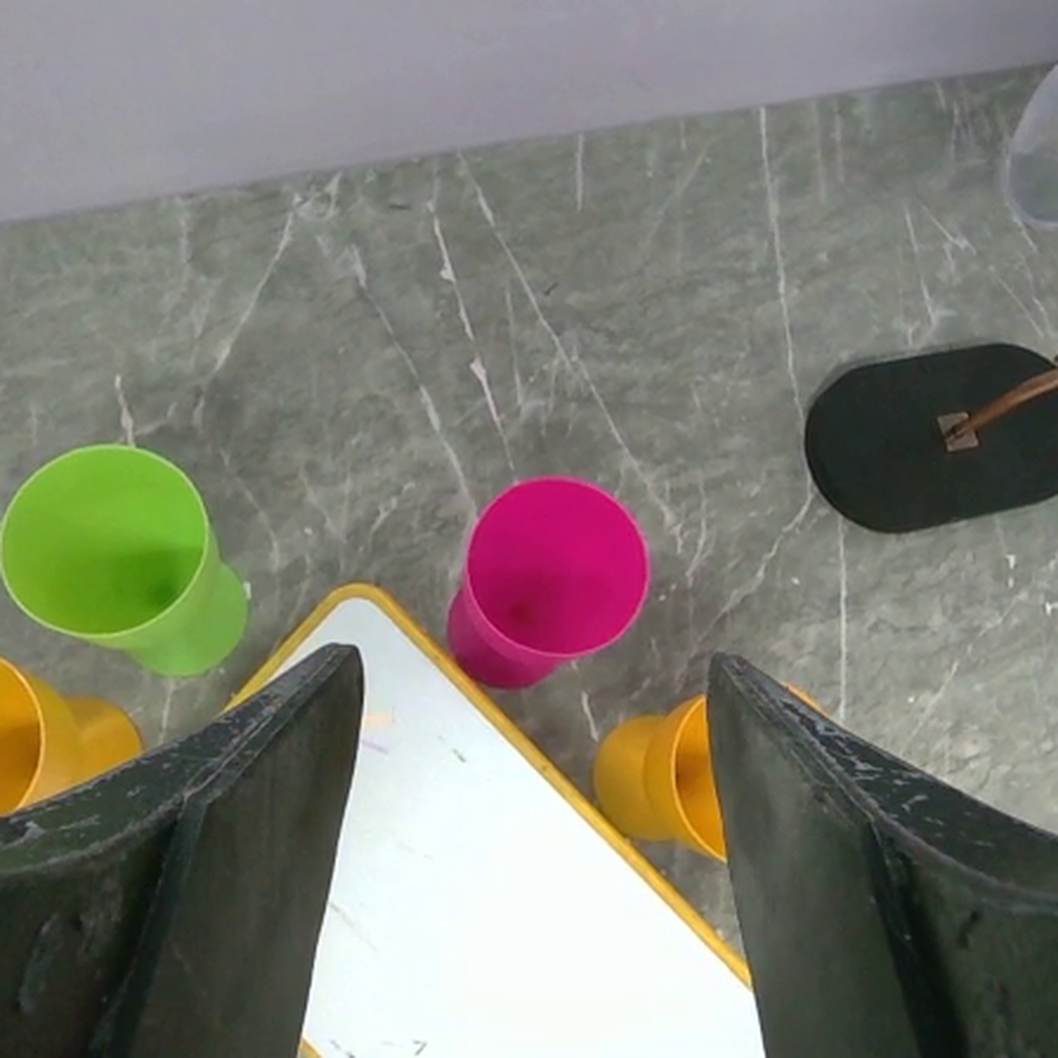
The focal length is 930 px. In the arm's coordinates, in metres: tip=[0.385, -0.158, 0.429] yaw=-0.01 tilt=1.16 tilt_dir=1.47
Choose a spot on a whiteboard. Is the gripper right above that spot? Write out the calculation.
Whiteboard: at (504, 969)
Going straight down, the gripper lands at: (429, 764)
Error right in the picture ≈ 0.041 m
Error up in the picture ≈ -0.094 m
Picture right, in the arm's axes = (cos(yaw), sin(yaw)) = (cos(-0.01), sin(-0.01)) = (1.000, -0.010)
Picture up, in the arm's axes = (-sin(yaw), cos(yaw)) = (0.010, 1.000)
Move = error right × picture right + error up × picture up = 0.041 × (1.000, -0.010) + (-0.094) × (0.010, 1.000) = (0.040, -0.094) m
Target = tip + move = (0.385, -0.158) + (0.040, -0.094) = (0.425, -0.252) m
Length of the move = √(0.040² + (-0.094)²) = 0.102 m
Lined up (within 0.02 m)? 0.102 ≥ 0.02, so no
